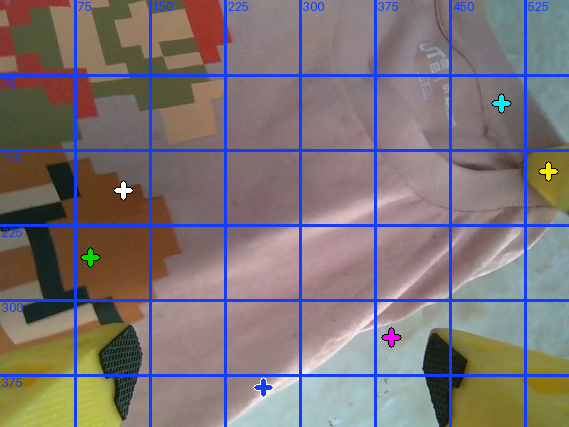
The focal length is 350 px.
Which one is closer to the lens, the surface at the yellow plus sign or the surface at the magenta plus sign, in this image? the surface at the yellow plus sign
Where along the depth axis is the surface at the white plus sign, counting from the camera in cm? 14.6cm
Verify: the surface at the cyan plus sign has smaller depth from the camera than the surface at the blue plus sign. no
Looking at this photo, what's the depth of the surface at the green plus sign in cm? 13.5cm
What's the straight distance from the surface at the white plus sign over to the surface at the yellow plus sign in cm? 21.5cm
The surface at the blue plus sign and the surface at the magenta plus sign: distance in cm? 10.4cm
